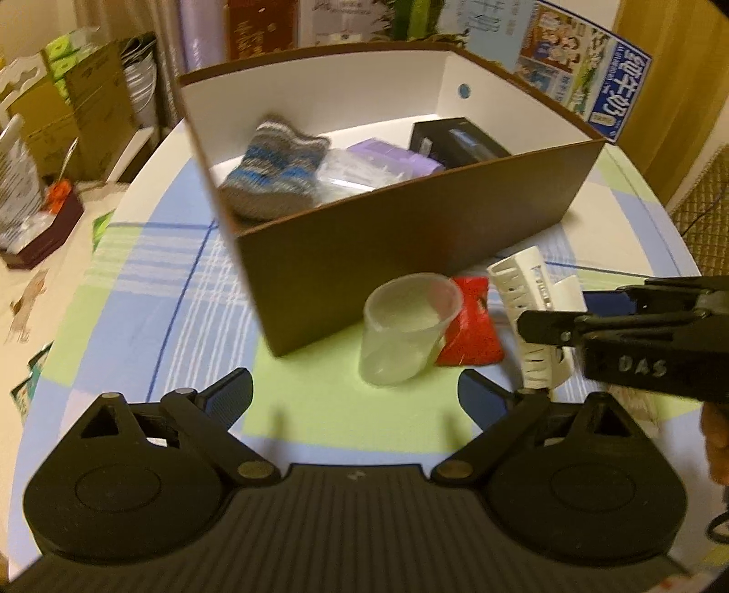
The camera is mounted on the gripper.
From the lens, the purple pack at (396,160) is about 33 cm away.
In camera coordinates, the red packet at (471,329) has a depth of 22 cm.
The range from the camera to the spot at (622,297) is 16 cm.
